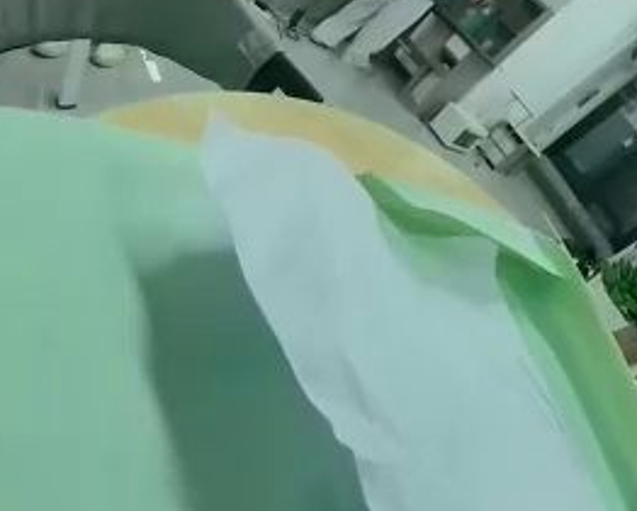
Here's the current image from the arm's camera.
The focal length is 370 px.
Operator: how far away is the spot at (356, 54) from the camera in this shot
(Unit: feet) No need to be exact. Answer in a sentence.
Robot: From the look of it, the spot at (356, 54) is 9 ft from the camera.
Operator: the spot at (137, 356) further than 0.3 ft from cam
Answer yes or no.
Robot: yes
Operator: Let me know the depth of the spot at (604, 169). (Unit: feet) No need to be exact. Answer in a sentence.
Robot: The spot at (604, 169) has a depth from the camera of 14 ft.
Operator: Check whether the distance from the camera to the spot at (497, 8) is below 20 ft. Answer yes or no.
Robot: yes
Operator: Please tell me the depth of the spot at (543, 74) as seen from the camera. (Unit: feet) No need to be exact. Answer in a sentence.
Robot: The depth at the spot at (543, 74) is 10 ft.
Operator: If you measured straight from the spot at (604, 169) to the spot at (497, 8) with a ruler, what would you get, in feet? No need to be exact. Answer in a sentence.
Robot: The estimated distance from the spot at (497, 8) to the spot at (604, 169) is 10 ft.
